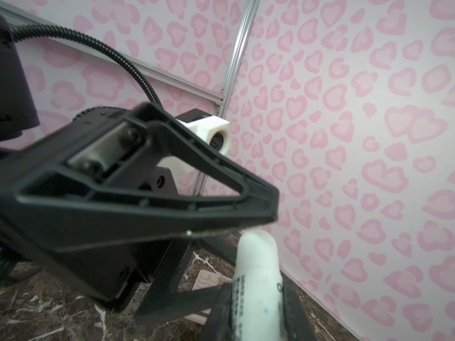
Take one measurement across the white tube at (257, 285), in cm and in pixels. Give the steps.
Physical size ≈ 2.2 cm
Edges: (232, 287), (282, 284)
Apparent size = √((282 − 232)² + (287 − 284)²) = 50 px
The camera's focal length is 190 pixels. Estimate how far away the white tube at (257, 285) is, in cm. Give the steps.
Distance = focal length × physical size / apparent size = 190 × 2.2 / 50 = 8.4 cm
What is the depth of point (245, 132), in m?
0.740
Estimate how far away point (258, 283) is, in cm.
8.4
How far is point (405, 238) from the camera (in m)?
0.459
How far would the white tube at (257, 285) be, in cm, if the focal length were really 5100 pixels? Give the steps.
Distance = focal length × physical size / apparent size = 5100 × 2.2 / 50 = 224.4 cm
